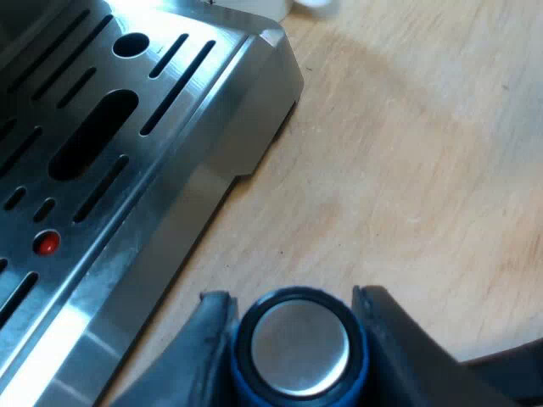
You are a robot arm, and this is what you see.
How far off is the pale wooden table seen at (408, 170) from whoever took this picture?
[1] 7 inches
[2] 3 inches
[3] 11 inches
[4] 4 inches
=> 3
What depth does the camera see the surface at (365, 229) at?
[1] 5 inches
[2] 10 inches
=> 2
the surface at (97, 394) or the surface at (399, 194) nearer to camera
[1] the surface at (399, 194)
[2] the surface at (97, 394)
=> 2
